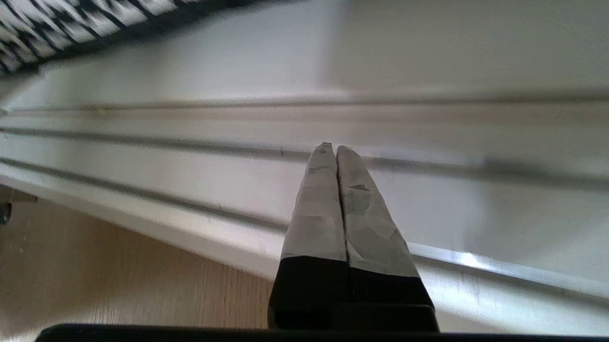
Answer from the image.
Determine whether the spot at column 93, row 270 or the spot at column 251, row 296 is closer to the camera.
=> the spot at column 251, row 296
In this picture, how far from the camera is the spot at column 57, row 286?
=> approx. 468 mm
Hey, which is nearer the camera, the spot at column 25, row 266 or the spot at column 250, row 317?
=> the spot at column 250, row 317
